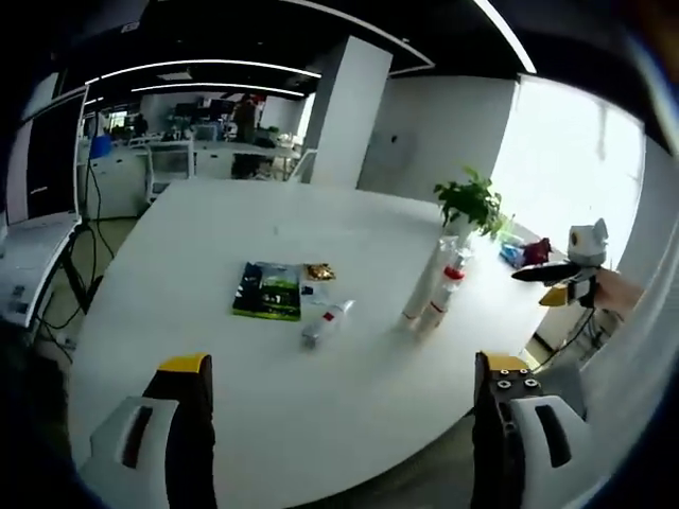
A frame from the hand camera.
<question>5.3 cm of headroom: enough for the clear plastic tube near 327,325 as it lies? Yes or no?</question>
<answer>Yes</answer>
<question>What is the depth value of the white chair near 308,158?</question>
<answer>Around 189.0 cm.</answer>
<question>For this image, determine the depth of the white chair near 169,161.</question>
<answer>It's roughly 130.2 cm from the lens.</answer>
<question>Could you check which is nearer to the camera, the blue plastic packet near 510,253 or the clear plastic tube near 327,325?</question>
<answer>The clear plastic tube is nearer.</answer>
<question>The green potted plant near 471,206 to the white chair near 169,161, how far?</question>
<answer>It comes to 212.8 cm.</answer>
